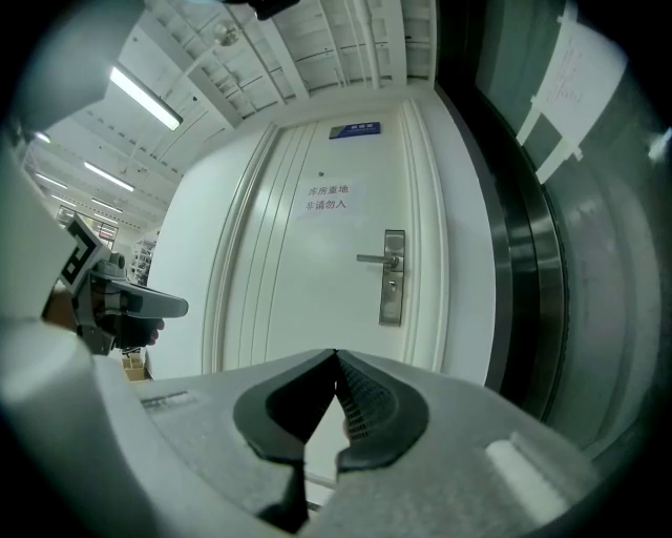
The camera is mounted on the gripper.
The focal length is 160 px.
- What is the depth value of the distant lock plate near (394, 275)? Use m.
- ~0.518 m
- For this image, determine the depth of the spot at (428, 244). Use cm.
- ~47.1 cm
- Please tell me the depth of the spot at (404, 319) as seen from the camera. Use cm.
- ~48.0 cm
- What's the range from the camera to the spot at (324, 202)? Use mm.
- ~669 mm
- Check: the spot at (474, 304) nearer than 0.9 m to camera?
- yes
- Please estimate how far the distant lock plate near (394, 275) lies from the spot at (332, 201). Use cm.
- ~40.8 cm
